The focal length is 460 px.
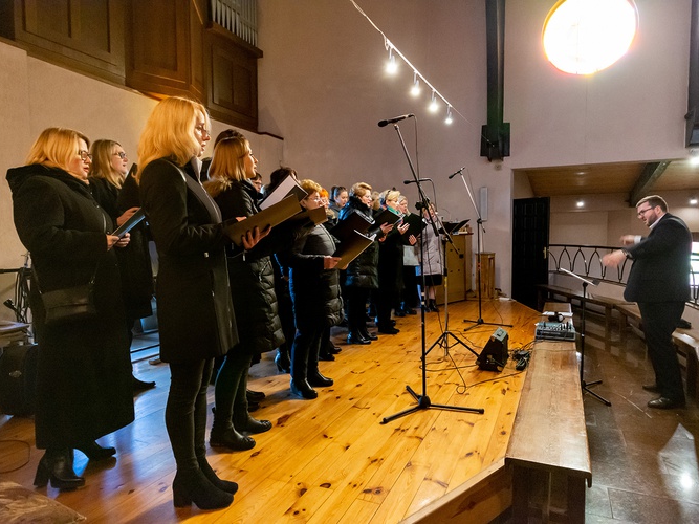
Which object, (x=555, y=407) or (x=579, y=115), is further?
(x=579, y=115)

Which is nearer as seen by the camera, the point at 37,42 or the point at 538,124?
the point at 37,42

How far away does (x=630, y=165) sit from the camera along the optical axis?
22.7 ft

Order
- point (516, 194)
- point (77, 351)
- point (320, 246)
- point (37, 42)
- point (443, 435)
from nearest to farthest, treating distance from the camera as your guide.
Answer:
point (77, 351) → point (443, 435) → point (320, 246) → point (37, 42) → point (516, 194)

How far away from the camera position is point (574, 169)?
7.36 meters

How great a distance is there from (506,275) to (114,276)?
5.87 meters

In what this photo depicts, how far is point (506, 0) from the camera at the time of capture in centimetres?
634

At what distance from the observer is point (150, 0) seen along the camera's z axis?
15.6ft

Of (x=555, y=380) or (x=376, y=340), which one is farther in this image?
(x=376, y=340)

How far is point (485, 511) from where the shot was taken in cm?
172

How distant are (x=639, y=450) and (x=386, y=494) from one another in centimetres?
171

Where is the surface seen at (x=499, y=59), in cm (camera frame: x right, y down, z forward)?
(202, -272, 618)

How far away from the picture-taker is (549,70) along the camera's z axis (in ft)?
20.3

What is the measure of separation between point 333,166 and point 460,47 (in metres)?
2.47

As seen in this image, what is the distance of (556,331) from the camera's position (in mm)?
3399

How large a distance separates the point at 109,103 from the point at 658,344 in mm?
4960

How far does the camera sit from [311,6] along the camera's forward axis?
22.9 ft

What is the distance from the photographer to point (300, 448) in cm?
199

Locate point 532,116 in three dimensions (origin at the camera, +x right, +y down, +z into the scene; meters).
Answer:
(2.52, -2.00, 6.32)

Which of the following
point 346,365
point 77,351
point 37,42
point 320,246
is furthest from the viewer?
point 37,42

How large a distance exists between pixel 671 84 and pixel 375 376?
18.3 feet

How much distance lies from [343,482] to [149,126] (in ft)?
4.61

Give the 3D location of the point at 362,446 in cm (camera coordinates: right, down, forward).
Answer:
(6, 80, 201)
